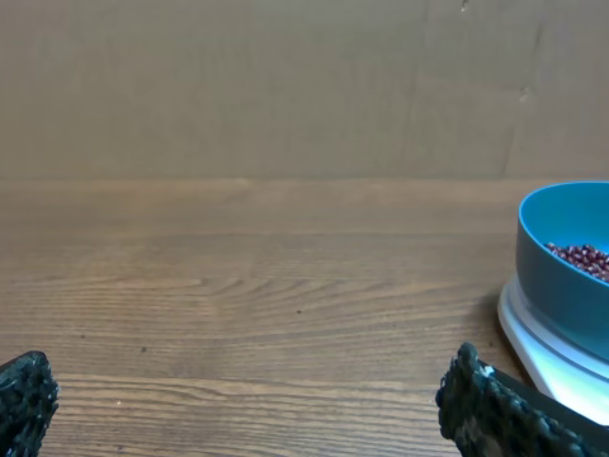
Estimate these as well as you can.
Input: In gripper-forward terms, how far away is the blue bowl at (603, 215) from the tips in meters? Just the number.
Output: 0.234
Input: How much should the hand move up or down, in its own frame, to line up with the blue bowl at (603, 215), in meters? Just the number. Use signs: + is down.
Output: 0.064
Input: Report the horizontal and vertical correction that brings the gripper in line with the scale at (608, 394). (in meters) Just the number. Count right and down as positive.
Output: 0.217, 0.129
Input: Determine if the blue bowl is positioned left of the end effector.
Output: No
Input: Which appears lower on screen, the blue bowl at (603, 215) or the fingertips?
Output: The fingertips
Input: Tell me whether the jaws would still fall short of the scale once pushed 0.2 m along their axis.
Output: No
